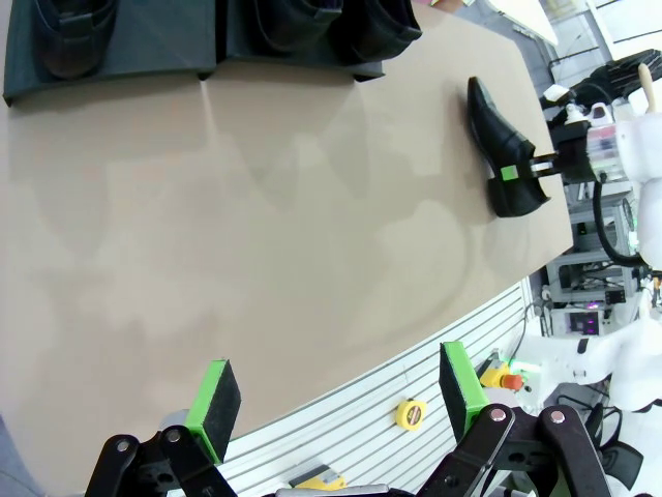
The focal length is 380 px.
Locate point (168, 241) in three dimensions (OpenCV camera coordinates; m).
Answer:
(-0.165, -0.013, 0.351)

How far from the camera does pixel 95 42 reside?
21.3 cm

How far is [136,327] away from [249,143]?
234 mm

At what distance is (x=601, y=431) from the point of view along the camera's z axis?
7.791ft

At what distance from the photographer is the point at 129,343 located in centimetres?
32.0

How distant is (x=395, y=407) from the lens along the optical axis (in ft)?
2.21

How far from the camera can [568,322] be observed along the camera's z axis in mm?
2534

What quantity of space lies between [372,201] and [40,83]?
41.7 cm

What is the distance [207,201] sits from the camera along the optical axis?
37.7 centimetres

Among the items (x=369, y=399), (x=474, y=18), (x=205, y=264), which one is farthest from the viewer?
(x=474, y=18)

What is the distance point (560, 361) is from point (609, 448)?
2597 mm

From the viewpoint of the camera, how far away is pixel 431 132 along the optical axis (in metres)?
0.59

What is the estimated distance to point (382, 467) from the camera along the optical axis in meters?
0.65

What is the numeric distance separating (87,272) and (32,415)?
6.15 inches

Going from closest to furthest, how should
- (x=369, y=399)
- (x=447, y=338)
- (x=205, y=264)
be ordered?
(x=205, y=264)
(x=369, y=399)
(x=447, y=338)

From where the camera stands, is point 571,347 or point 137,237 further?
point 571,347

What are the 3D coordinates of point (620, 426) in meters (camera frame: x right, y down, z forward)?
(2.451, 1.466, 2.296)

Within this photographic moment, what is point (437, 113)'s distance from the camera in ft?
1.97

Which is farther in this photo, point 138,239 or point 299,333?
point 299,333

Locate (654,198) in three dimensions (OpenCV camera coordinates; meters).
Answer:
(0.430, -0.075, 0.368)

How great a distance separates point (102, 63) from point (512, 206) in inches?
25.24

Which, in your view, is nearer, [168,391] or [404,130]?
[168,391]

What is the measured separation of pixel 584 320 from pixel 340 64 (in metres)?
2.88
